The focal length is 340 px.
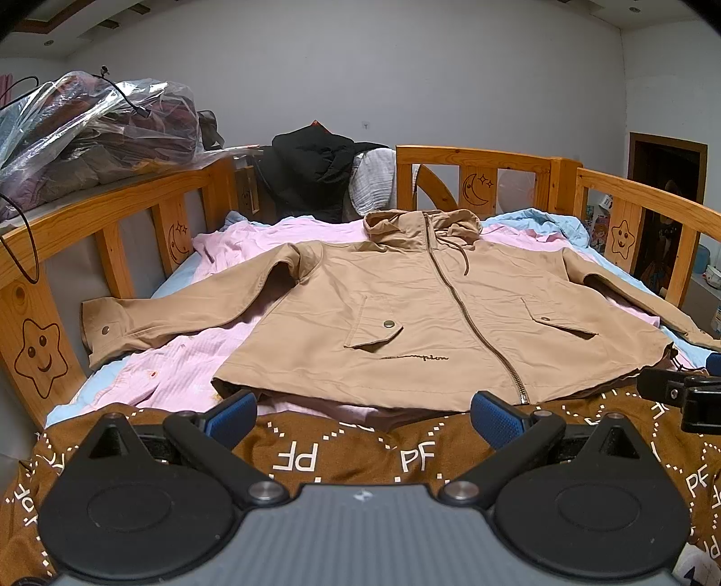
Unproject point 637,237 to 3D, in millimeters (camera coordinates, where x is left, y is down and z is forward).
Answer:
(-674, -177, 607)

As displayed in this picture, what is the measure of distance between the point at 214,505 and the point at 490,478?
2.24 inches

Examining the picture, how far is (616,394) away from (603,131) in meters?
3.011

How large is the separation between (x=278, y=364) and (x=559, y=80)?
118.53 inches

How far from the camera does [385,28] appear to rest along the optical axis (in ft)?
5.953

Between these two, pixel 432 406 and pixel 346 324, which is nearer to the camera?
pixel 432 406

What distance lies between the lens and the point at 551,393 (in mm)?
309

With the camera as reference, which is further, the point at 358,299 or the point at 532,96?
the point at 532,96

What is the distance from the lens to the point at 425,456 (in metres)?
0.249

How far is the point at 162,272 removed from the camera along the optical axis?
0.614 metres

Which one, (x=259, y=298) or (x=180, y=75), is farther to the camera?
(x=180, y=75)

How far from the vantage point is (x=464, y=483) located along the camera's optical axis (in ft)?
0.198

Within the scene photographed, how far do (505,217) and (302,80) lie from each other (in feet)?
6.540

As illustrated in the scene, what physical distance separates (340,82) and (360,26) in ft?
1.664

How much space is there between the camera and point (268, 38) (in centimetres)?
182.5

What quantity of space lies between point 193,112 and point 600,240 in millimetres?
3229

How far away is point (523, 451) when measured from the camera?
7.2cm

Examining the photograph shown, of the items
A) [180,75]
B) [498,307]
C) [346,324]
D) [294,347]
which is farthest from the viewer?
[180,75]

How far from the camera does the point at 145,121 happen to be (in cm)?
40.2

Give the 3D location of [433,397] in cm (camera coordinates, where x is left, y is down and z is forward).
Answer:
(-6.5, 8.4, 30.6)

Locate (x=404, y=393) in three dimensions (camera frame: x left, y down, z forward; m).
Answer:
(-0.038, 0.079, 0.309)

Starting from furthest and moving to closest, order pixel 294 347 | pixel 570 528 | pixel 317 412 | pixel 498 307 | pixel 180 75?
pixel 180 75 > pixel 498 307 > pixel 294 347 > pixel 317 412 > pixel 570 528

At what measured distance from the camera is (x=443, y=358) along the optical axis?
1.216 feet
